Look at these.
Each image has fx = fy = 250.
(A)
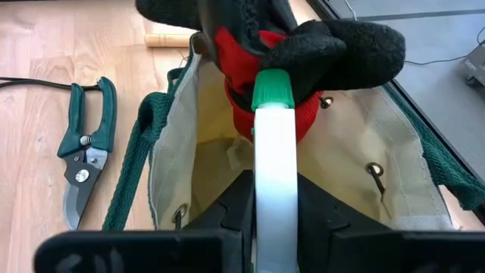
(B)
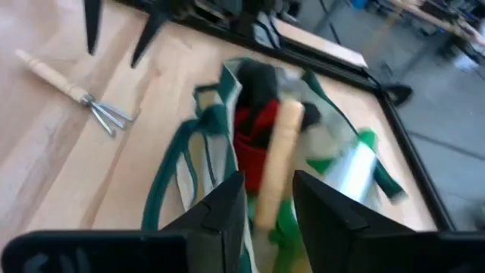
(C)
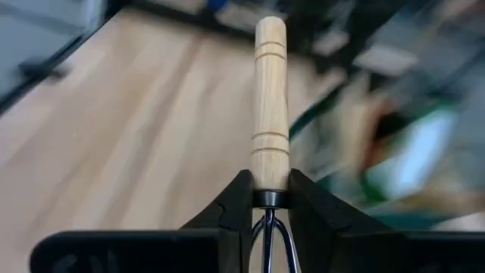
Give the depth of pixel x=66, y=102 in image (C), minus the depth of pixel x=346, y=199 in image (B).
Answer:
24.2 centimetres
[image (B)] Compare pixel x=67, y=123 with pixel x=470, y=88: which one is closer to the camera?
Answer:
pixel x=67, y=123
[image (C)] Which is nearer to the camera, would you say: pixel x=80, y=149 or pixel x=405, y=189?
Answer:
pixel x=405, y=189
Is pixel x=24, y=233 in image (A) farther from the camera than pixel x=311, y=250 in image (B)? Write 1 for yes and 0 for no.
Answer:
1
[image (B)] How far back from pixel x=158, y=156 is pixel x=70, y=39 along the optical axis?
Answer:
5.5 centimetres
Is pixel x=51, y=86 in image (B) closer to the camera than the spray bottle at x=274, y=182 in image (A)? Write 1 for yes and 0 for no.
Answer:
0
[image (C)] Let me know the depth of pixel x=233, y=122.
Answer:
35.5 centimetres
